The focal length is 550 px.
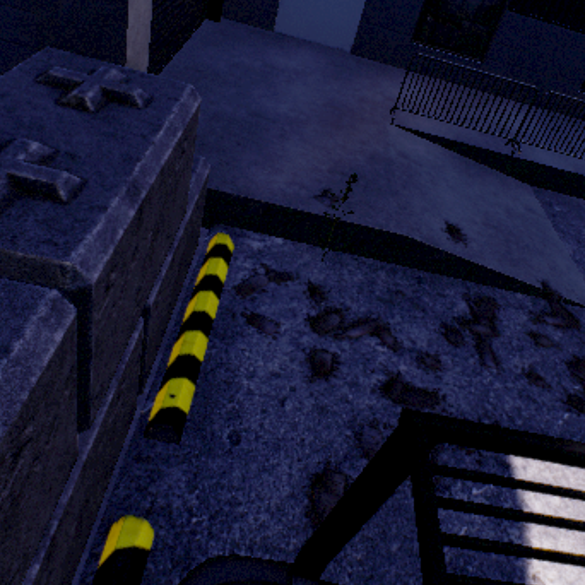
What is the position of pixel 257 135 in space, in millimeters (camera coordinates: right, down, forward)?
(-399, -1883, 6471)

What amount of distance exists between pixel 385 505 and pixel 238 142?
166 inches

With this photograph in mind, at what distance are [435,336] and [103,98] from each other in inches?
136

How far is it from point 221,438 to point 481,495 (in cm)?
185

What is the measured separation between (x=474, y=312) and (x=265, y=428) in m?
2.66

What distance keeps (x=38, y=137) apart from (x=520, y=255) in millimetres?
5352

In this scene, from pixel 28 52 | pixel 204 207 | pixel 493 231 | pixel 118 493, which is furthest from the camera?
pixel 493 231

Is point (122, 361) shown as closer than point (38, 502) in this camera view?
No

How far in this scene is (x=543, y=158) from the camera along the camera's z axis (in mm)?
8238

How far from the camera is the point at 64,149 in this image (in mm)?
2479

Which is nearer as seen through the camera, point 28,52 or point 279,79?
point 28,52

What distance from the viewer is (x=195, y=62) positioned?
25.7 feet

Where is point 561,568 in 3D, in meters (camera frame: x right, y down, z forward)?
(1.76, 1.79, 3.56)

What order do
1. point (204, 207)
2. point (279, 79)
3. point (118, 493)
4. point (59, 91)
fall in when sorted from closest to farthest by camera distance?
point (59, 91)
point (118, 493)
point (204, 207)
point (279, 79)

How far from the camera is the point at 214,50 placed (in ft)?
27.6

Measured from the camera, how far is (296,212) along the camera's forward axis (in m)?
5.45

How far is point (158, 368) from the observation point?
165 inches

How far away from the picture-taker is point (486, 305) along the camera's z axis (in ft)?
18.3

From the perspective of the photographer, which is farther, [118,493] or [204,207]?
[204,207]

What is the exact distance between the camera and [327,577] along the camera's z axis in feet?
10.6

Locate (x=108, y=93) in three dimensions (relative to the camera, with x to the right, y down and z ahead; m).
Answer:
(-0.97, -1.07, 2.94)

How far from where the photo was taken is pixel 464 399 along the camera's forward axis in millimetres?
4502

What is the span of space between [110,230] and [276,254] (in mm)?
3303
